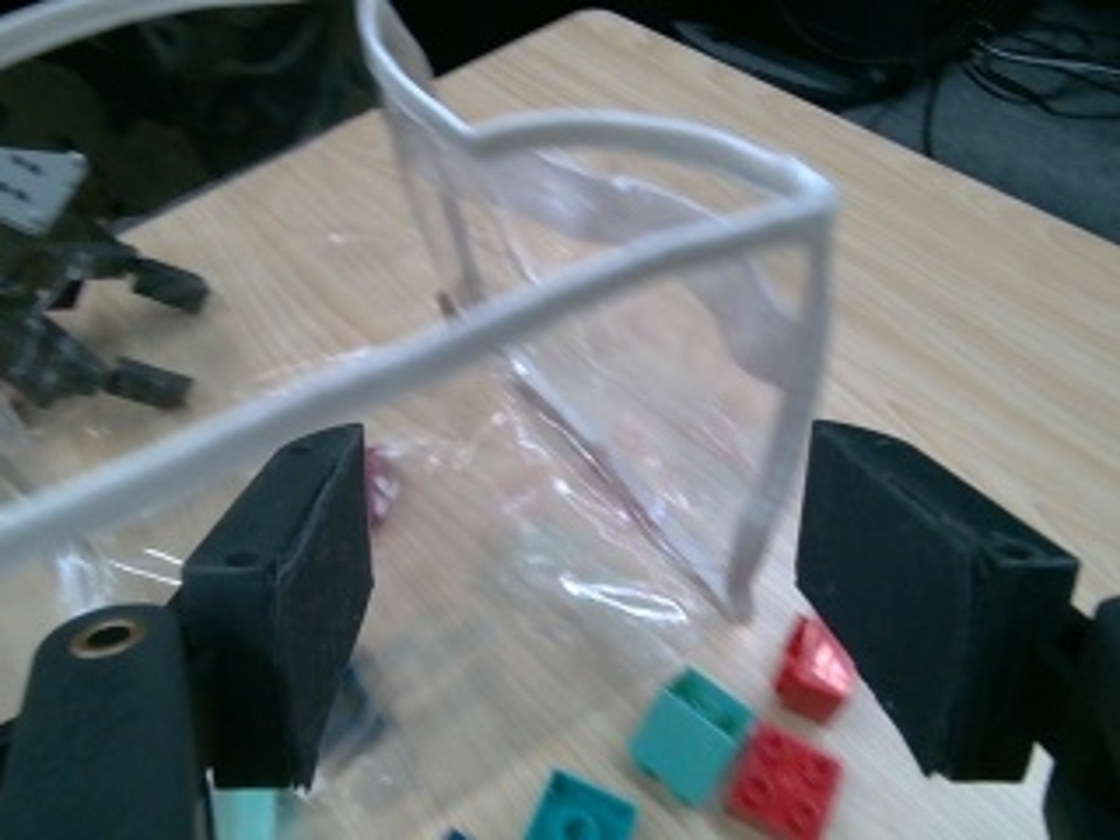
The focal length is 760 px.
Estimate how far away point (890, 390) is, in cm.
37.6
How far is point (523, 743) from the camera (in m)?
0.29
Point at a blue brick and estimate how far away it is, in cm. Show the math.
Position in the image: (698, 722)
Endpoints: (662, 779), (721, 692)
Apparent size = √((721 - 662)² + (779 - 692)²) = 105 px
Actual size ≈ 3.9 cm
Depth = focal length × actual size / apparent size = 760 × 3.9 / 105 = 28.2 cm
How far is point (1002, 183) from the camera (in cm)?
140.8
